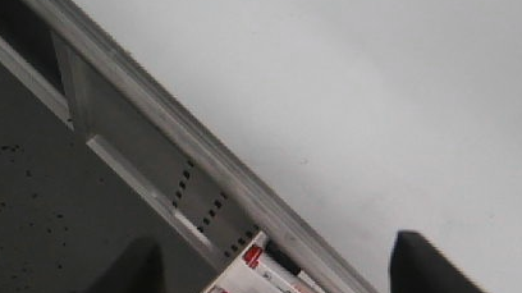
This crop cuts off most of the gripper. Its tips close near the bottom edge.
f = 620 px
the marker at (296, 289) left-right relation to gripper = Right
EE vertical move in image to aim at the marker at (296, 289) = Down
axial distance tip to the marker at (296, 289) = 27.7 centimeters
